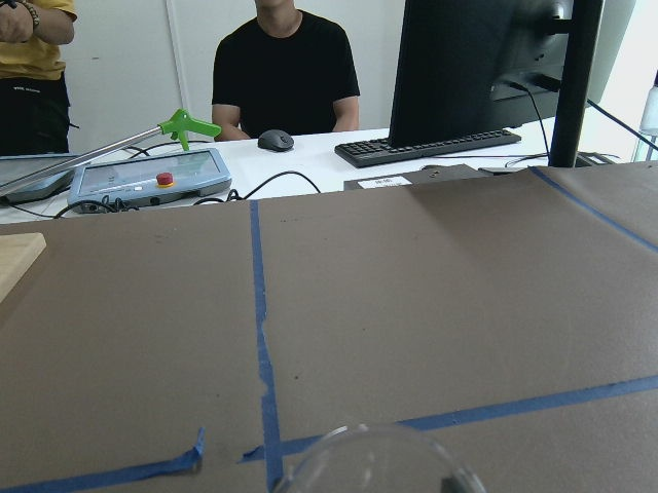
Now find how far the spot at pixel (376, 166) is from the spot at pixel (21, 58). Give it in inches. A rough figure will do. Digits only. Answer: 46
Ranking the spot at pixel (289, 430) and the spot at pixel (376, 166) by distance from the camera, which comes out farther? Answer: spot at pixel (376, 166)
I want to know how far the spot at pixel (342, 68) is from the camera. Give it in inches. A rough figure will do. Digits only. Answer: 61
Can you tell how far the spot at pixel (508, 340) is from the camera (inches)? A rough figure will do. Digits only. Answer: 14
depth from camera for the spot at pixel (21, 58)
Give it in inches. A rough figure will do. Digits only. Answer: 56
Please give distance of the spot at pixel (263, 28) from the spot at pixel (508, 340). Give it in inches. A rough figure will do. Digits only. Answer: 57
